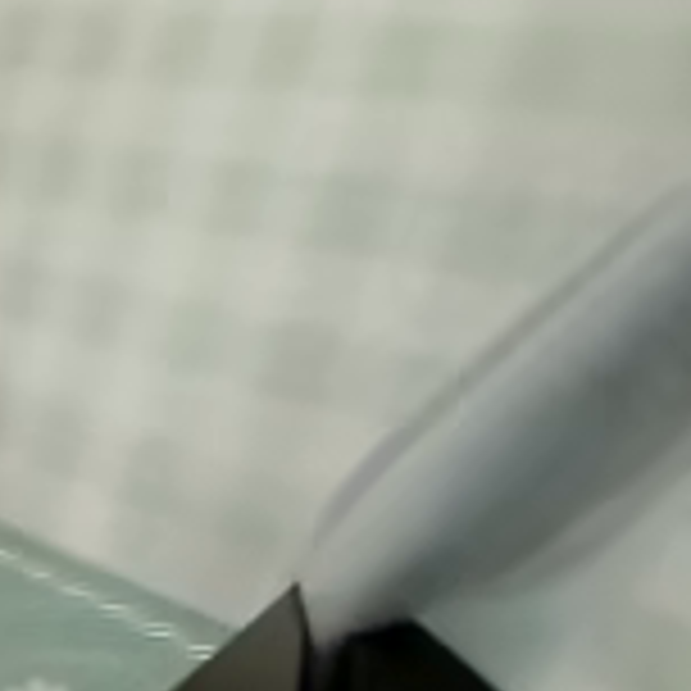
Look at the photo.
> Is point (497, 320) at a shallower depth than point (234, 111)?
Yes
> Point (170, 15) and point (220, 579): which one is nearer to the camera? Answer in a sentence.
Measured from the camera, the closer of point (170, 15) and point (220, 579) is point (220, 579).
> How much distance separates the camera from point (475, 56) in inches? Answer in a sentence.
Seen from the camera, point (475, 56) lies at a depth of 19.8 in.
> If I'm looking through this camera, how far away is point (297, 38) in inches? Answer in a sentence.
The z-distance from the camera to point (297, 38) is 22.4 in.
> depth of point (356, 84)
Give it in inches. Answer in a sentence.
Seen from the camera, point (356, 84) lies at a depth of 21.3 in.
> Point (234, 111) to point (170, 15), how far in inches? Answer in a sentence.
In the real scene, point (234, 111) and point (170, 15) are separated by 3.5 in, point to point.
